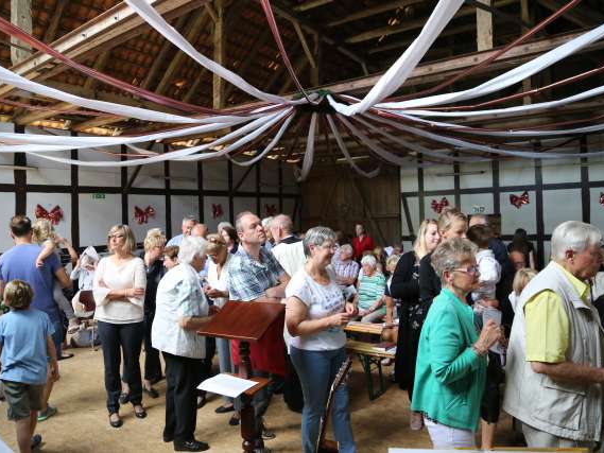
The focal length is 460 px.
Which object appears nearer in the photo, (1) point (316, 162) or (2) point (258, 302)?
(2) point (258, 302)

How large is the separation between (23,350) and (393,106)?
3.18 meters

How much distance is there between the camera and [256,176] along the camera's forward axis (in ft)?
39.5

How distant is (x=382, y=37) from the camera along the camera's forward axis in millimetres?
10307

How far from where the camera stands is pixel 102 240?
8683 mm

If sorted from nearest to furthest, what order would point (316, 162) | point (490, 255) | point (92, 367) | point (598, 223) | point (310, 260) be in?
point (310, 260) < point (490, 255) < point (92, 367) < point (598, 223) < point (316, 162)

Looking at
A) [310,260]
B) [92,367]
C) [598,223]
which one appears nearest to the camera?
[310,260]

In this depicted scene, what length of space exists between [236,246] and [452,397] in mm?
3215

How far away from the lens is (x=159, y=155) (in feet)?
14.7

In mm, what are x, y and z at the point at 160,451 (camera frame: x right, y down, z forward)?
(-978, 1558, 3208)

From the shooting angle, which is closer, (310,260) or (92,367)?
(310,260)

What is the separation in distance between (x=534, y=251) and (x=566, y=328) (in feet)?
28.0

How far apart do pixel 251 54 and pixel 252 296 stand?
7355 mm

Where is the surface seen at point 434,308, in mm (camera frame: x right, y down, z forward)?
(556, 343, 1944)

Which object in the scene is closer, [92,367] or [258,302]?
[258,302]

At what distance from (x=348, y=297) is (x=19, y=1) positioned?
14.1ft

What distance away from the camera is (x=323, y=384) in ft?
8.38

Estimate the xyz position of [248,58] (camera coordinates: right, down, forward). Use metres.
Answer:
(-1.07, -3.39, 9.37)

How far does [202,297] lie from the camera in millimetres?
3054

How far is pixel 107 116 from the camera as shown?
6.14 m

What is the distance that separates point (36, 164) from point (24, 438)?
608 cm

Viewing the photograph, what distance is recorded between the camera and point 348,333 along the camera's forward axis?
5508 mm

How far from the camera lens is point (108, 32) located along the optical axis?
132 inches
